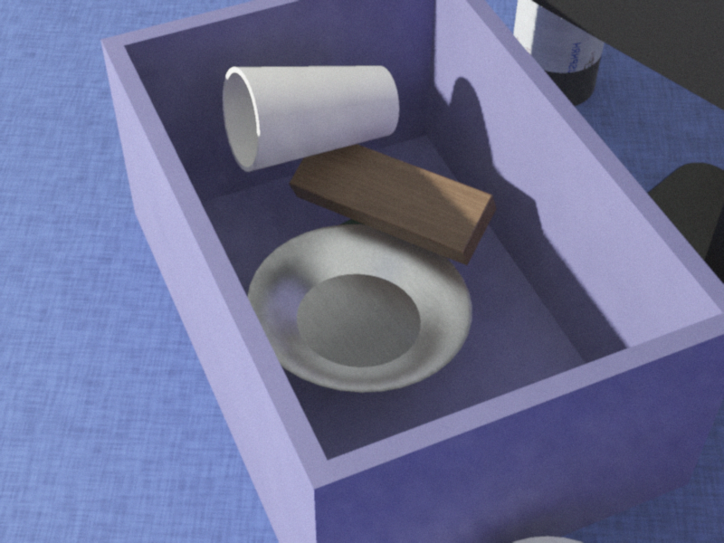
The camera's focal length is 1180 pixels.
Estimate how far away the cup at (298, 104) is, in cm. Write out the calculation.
Actual span ~ 12.3 cm
Edges: (225, 123), (393, 81)
Span in the image = sqrt((393 - 225)**2 + (123 - 81)**2) = 173 px
Depth = focal length * actual span / span in the image = 1180 * 12.3 / 173 = 83.9 cm
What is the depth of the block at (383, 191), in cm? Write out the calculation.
Actual span ~ 14.2 cm
Edges: (303, 159), (484, 232)
Span in the image = sqrt((484 - 303)**2 + (232 - 159)**2) = 195 px
Depth = focal length * actual span / span in the image = 1180 * 14.2 / 195 = 85.9 cm
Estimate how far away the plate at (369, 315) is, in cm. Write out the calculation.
Actual span ~ 15.0 cm
Edges: (256, 270), (458, 351)
Span in the image = sqrt((458 - 256)**2 + (351 - 270)**2) = 218 px
Depth = focal length * actual span / span in the image = 1180 * 15.0 / 218 = 81.2 cm
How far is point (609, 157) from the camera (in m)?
0.73
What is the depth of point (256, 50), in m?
0.85
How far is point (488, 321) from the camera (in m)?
0.86
